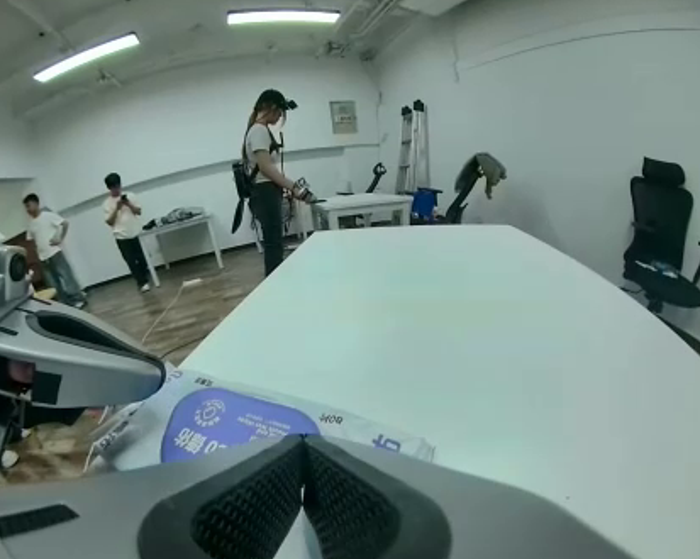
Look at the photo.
From where the picture was taken, the pack near (x=214, y=426) is about 13.5 cm away.
From the lens, the spot at pixel (x=333, y=351) is about 24.8 cm away.
Between the spot at pixel (x=411, y=356) and the spot at pixel (x=188, y=282), the lens is nearest to the spot at pixel (x=411, y=356).
The Euclidean distance from the spot at pixel (x=411, y=356) to the pack near (x=214, y=426) measures 18.0 cm.
The camera sees the spot at pixel (x=275, y=385) at a depth of 20.3 cm.
The distance from the camera to the spot at pixel (x=192, y=398) is 15.8 cm.
Measured from the camera, the spot at pixel (x=238, y=71) is 299.6 cm away.
The distance from the camera to the spot at pixel (x=165, y=321) is 192.9 cm.
